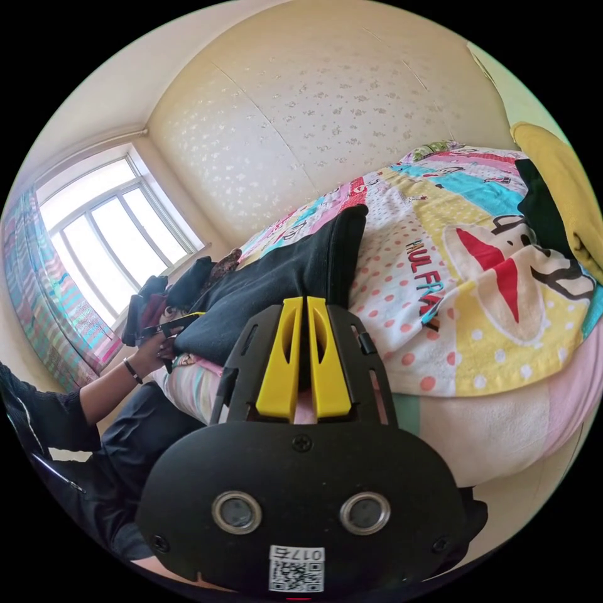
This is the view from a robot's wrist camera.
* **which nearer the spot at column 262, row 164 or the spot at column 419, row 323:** spot at column 419, row 323
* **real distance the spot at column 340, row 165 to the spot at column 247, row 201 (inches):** 35.4
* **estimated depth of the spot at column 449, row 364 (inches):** 2.6
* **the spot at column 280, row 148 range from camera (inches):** 40.7
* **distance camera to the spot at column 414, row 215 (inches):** 8.4
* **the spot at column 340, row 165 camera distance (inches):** 40.4
